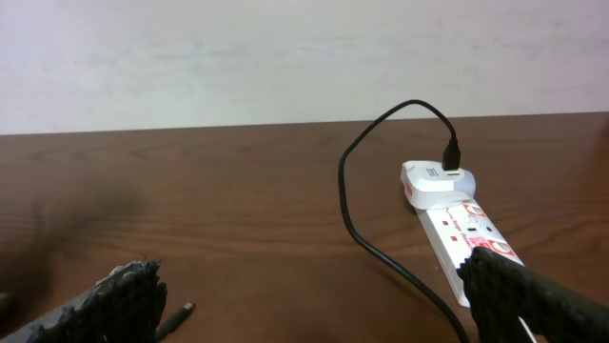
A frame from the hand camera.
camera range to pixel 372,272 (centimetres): 29
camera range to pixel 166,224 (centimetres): 37
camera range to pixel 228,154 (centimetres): 52
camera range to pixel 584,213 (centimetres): 34
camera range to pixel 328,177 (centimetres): 44
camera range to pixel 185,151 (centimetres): 53
